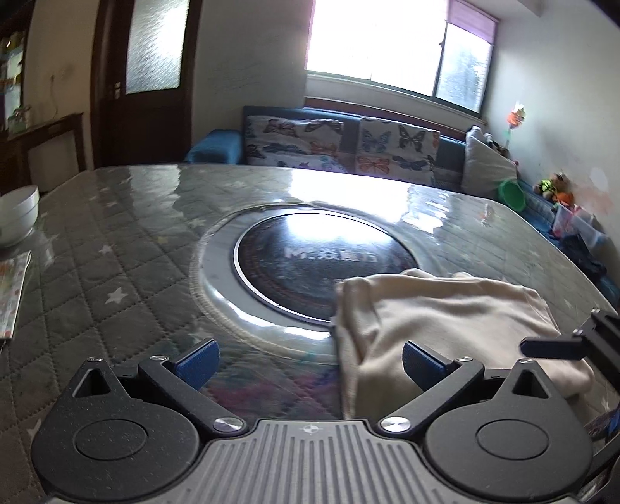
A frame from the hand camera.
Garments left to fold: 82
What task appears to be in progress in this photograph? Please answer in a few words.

Folding or handling a garment

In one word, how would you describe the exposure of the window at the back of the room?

Overexposed

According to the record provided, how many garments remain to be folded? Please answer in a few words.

82 garments

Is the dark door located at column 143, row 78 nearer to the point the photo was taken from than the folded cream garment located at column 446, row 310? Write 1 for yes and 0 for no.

0

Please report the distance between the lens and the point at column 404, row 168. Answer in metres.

Approximately 1.77 metres.

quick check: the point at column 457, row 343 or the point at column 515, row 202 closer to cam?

The point at column 457, row 343 is nearer the lens.

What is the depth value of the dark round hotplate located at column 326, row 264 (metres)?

Depth: 0.33 metres.

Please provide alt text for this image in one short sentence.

A black gripper faces a pale cloth on a table in a living room.

